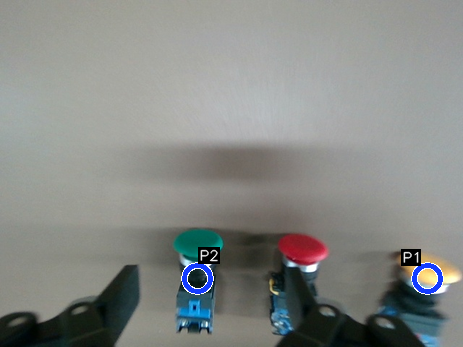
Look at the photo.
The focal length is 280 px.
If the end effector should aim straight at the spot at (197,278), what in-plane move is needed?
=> 1.7 centimetres to the left, 2.9 centimetres down
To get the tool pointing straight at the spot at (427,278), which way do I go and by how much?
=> 16.4 centimetres to the right, 2.8 centimetres down
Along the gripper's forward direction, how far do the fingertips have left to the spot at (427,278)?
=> 4.9 centimetres
